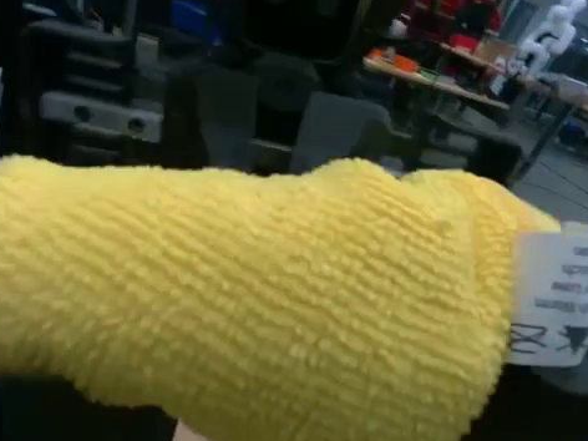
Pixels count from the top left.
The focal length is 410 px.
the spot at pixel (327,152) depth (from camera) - 5 inches
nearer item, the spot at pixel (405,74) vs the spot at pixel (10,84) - the spot at pixel (10,84)
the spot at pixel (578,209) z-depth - 138 inches
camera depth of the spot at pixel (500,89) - 127 inches
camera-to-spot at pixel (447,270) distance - 2 inches
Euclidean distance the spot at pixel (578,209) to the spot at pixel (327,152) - 161 inches
